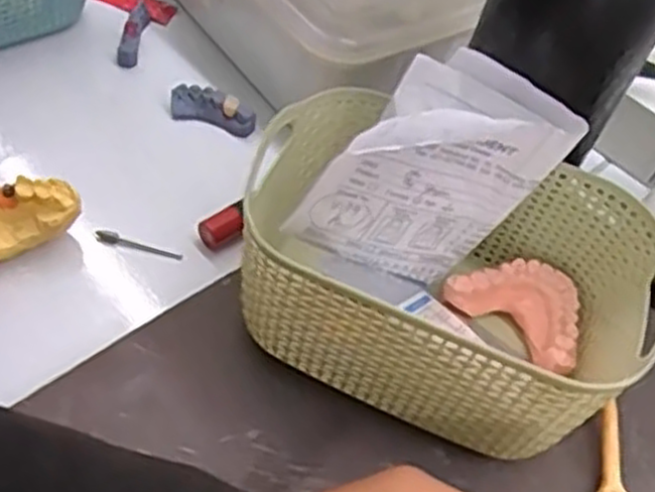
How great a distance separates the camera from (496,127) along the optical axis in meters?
0.330

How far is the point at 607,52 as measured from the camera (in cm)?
34.0

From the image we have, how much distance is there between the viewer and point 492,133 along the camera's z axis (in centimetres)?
33.2

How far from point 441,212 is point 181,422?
147 mm

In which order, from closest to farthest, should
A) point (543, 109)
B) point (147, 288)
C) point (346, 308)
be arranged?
point (346, 308) → point (543, 109) → point (147, 288)

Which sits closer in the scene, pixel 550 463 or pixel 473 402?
pixel 473 402

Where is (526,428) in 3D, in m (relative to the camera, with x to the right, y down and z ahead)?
(0.077, 0.071, 0.326)

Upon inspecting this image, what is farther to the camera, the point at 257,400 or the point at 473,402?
the point at 257,400

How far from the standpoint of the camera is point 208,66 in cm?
51.3

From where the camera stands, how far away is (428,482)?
0.290 meters

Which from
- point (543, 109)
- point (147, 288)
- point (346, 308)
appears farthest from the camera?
point (147, 288)

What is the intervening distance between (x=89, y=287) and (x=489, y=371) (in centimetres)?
19.7

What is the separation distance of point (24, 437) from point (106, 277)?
0.133 m

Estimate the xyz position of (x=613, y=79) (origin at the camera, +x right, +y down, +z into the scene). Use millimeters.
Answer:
(120, -71, 349)

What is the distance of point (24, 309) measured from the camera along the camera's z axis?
39.0cm

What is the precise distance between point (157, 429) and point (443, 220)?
0.158 m

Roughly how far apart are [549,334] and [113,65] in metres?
0.297

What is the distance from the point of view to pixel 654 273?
0.350 meters

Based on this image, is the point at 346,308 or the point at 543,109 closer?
the point at 346,308

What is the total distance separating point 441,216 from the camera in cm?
36.6

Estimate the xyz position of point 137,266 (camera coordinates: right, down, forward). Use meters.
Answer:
(-0.095, 0.010, 0.394)

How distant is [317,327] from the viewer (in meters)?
0.327

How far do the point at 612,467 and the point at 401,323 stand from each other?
0.127 meters
